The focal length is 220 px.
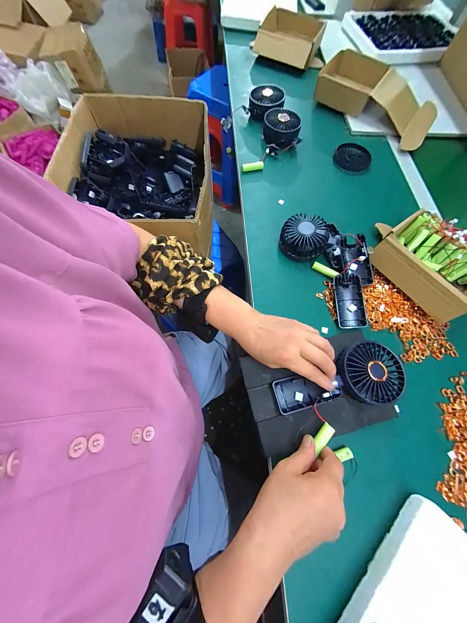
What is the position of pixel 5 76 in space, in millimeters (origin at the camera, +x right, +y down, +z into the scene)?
(-1175, -1208, 1128)

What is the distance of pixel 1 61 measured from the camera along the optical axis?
1.121 metres

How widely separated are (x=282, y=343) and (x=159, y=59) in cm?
260.0

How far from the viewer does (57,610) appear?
12.4cm

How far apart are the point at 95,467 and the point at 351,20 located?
51.36 inches

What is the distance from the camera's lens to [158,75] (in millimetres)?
1841

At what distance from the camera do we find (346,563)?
11.03 inches

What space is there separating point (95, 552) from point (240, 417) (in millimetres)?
897

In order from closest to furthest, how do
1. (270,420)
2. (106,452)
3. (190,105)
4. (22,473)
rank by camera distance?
(22,473)
(106,452)
(270,420)
(190,105)

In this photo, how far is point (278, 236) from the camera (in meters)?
0.439

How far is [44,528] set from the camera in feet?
0.427

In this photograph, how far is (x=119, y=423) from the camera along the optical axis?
18.7 centimetres

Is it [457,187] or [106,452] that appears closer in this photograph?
[106,452]

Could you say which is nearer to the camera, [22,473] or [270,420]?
[22,473]

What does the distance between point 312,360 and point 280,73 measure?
83.2 cm

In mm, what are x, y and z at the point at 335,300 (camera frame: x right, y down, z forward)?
(182, -20, 393)

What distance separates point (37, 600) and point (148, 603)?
11.3cm

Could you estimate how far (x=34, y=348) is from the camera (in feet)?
0.476

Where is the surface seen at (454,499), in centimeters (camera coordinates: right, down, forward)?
(29.7, 25.2, 29.5)

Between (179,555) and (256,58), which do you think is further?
(256,58)

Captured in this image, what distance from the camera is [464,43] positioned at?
0.645 metres

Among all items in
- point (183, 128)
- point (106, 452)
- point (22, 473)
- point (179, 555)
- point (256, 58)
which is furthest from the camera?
point (256, 58)

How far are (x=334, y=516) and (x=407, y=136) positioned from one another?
2.575ft
